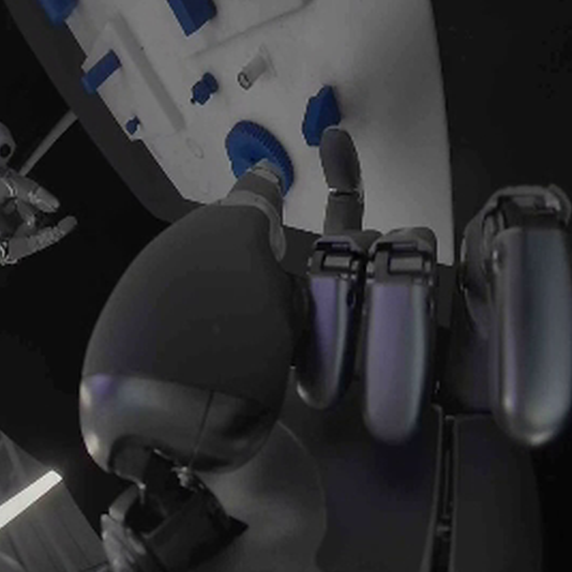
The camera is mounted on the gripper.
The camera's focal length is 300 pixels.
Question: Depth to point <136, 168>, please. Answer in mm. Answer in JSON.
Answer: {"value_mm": 488}

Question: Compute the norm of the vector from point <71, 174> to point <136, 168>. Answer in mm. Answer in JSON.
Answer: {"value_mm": 834}

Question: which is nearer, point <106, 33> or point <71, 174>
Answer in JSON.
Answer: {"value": "point <106, 33>"}

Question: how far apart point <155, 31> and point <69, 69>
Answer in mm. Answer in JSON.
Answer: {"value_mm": 337}

